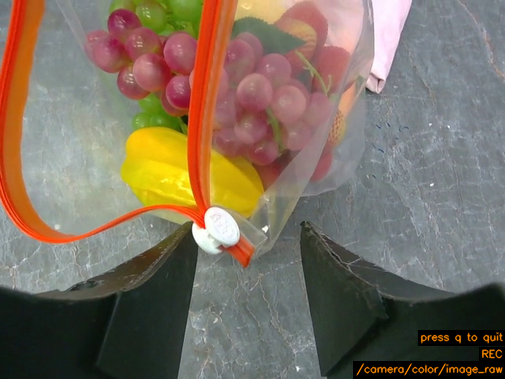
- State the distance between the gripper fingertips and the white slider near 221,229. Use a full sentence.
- Distance from the claw tips to the white slider near 221,229 is estimated at 1.4in.
